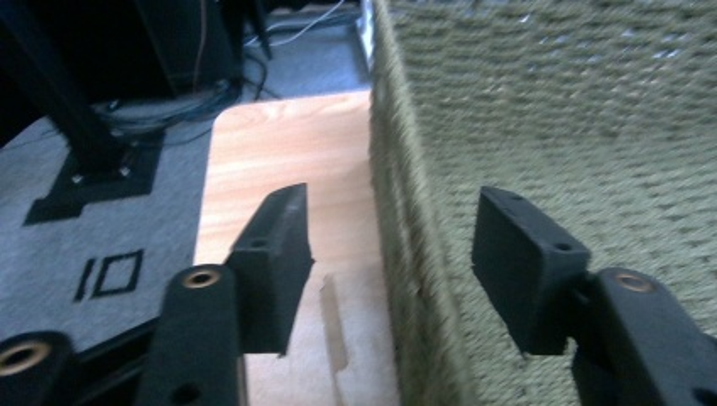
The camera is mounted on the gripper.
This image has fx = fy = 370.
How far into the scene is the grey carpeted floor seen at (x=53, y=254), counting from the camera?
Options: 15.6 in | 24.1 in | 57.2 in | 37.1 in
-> 37.1 in
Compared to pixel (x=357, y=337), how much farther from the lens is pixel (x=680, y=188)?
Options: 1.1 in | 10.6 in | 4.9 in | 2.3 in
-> 2.3 in
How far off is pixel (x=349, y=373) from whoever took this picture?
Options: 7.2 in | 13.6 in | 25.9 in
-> 7.2 in
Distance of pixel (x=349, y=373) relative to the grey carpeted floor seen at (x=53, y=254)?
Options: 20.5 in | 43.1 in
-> 43.1 in
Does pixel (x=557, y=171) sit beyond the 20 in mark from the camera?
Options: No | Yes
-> No
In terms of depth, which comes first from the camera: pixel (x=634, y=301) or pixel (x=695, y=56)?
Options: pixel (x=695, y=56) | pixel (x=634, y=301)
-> pixel (x=634, y=301)
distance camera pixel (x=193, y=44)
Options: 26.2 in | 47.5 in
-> 47.5 in
